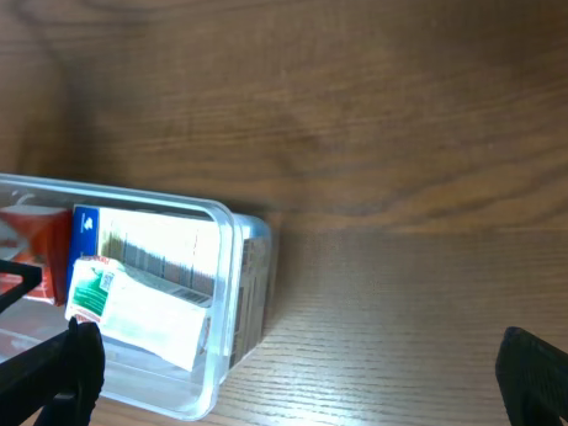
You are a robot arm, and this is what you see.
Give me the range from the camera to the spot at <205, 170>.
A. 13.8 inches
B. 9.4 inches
A. 13.8 inches

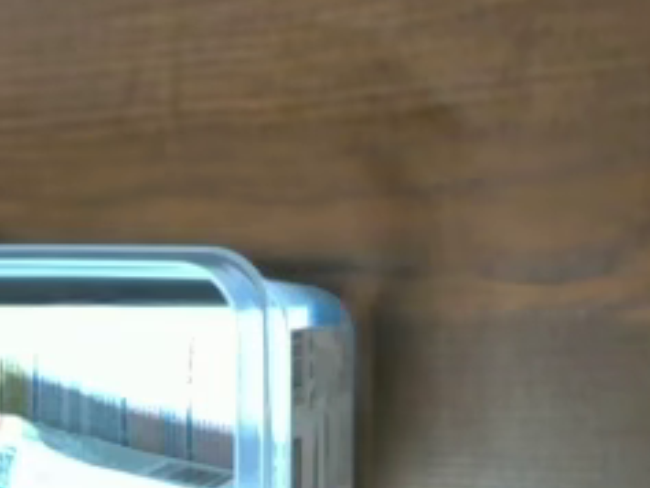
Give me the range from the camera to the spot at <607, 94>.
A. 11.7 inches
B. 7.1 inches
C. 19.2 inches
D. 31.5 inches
A. 11.7 inches

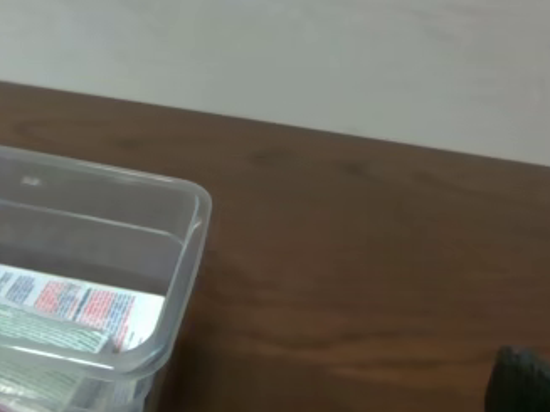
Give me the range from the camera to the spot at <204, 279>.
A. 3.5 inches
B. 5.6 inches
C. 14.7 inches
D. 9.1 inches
C. 14.7 inches

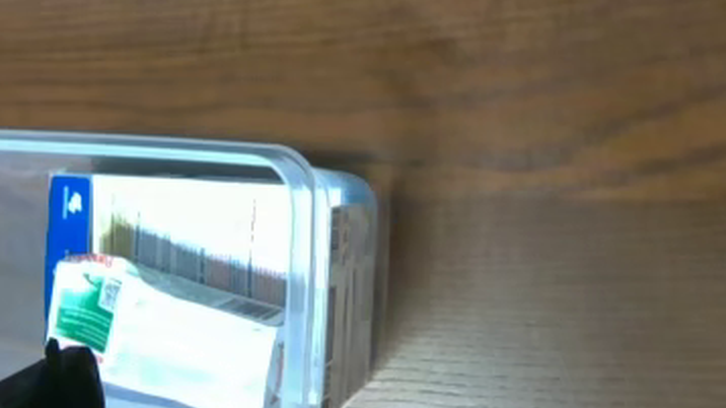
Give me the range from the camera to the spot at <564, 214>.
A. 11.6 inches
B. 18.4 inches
A. 11.6 inches

